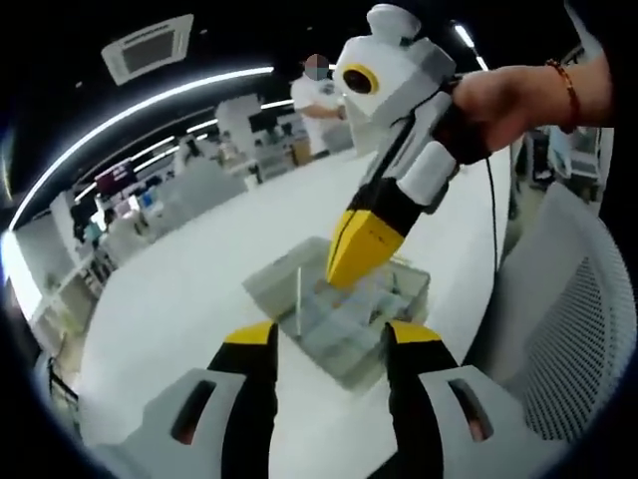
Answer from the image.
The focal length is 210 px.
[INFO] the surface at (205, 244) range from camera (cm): 62.0
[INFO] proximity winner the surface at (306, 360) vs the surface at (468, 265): surface at (306, 360)
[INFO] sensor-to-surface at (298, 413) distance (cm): 16.7
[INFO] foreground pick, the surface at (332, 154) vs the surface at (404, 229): surface at (404, 229)
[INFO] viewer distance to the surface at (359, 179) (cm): 81.1
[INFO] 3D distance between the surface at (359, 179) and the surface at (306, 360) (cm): 70.5
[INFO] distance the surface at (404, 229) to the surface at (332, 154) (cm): 159.5
